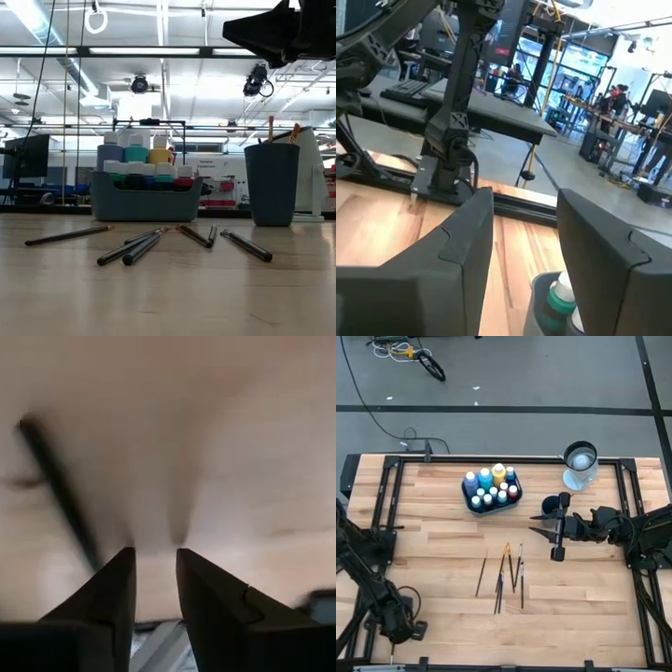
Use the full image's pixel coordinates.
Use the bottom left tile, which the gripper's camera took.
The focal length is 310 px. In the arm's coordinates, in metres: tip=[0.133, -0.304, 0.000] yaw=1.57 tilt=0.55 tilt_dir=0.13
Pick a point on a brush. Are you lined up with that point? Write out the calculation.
Brush: at (62, 490)
Going straight down, the gripper lands at: (155, 544)
Error right in the image: about -0.029 m
Error up in the image: about 0.031 m
Image right, in the arm's axes = (cos(yaw), sin(yaw)) = (cos(1.57), sin(1.57)) = (0.001, 1.000)
Image up, in the arm's axes = (-sin(yaw), cos(yaw)) = (-1.000, 0.001)
Move = error right * image right + error up * image up = -0.029 * (0.001, 1.000) + 0.031 * (-1.000, 0.001) = (-0.031, -0.029) m
Target = tip + move = (0.133, -0.304) + (-0.031, -0.029) = (0.102, -0.333) m
Distance to move = sqrt((-0.031)^2 + (-0.029)^2) = 0.042 m
Lined up (within 0.02 m)? 0.042 >= 0.02, so no
